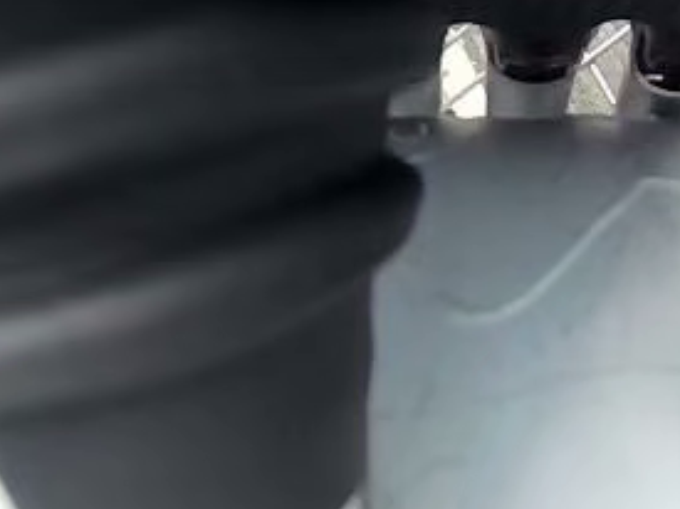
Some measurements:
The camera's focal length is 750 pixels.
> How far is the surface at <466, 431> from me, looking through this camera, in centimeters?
8.5 centimeters
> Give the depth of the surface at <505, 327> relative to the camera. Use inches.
3.4 inches
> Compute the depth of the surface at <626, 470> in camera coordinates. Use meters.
0.083 meters
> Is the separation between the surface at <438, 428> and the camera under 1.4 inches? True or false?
False
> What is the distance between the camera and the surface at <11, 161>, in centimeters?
5.0 centimeters
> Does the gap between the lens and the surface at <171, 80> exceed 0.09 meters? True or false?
False
